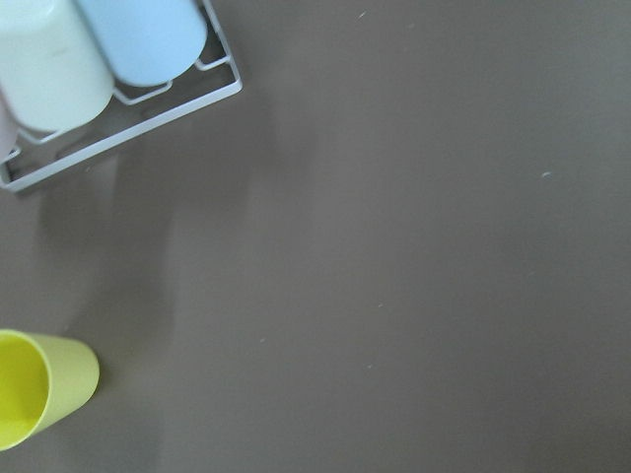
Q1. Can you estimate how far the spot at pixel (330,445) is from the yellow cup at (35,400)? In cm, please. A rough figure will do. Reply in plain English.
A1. The distance is about 24cm.

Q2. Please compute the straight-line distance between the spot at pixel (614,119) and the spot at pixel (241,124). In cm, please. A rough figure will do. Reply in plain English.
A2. Around 33cm, point to point.

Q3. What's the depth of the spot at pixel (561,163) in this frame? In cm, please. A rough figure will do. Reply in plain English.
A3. Approximately 39cm.

